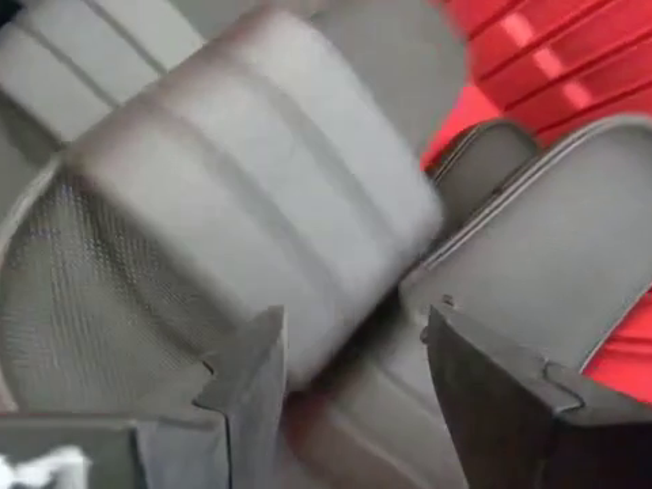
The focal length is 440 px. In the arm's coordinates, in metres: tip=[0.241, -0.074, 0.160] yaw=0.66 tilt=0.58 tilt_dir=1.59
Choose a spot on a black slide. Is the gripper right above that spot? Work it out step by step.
Black slide: at (218, 204)
Going straight down, the gripper lands at: (295, 314)
Error right in the picture: about -0.027 m
Error up in the picture: about 0.035 m
Picture right, in the arm's axes = (cos(yaw), sin(yaw)) = (cos(0.66), sin(0.66)) = (0.790, 0.613)
Picture up, in the arm's axes = (-sin(yaw), cos(yaw)) = (-0.613, 0.790)
Move = error right * picture right + error up * picture up = -0.027 * (0.790, 0.613) + 0.035 * (-0.613, 0.790) = (-0.043, 0.011) m
Target = tip + move = (0.241, -0.074) + (-0.043, 0.011) = (0.198, -0.063) m
Length of the move = sqrt((-0.043)^2 + 0.011^2) = 0.044 m
Lined up (within 0.02 m)? 0.044 >= 0.02, so no
